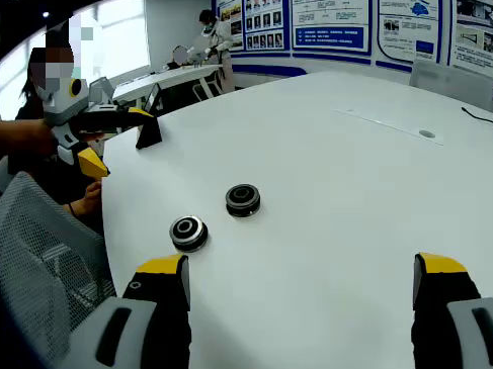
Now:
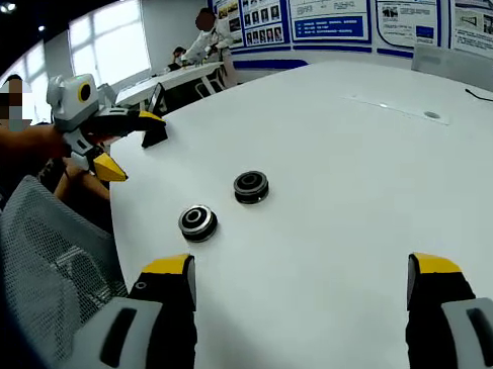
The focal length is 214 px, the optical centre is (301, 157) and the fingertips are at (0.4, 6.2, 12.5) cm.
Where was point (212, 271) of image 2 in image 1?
[203, 279]
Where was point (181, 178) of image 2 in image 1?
[174, 184]
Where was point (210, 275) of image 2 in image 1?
[202, 283]
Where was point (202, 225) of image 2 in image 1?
[194, 236]
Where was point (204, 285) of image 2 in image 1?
[197, 289]
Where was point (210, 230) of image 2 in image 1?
[201, 241]
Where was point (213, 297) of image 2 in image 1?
[205, 302]
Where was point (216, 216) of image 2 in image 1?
[207, 228]
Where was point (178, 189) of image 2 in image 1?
[170, 195]
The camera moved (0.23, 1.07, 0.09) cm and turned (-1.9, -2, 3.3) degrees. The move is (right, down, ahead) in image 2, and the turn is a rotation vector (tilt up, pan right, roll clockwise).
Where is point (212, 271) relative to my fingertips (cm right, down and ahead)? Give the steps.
Match in image 1: (203, 279)
Lens distortion: too large to triangulate
Estimated depth ≈ 16.8 cm
Right of the camera ≈ -8.4 cm
Down from the camera ≈ 10.8 cm
Offset = (right, down, depth) − fingertips = (-8.4, 10.8, 16.8) − (0.4, 6.2, 12.5) = (-8.8, 4.6, 4.3) cm
Between the fingers? no
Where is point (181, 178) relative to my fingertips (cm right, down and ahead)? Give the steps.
Match in image 1: (174, 184)
Lens distortion: too large to triangulate
Estimated depth ≈ 29.7 cm
Right of the camera ≈ -18.8 cm
Down from the camera ≈ 3.3 cm
Offset = (right, down, depth) − fingertips = (-18.8, 3.3, 29.7) − (0.4, 6.2, 12.5) = (-19.2, -2.9, 17.2) cm
Between the fingers? no
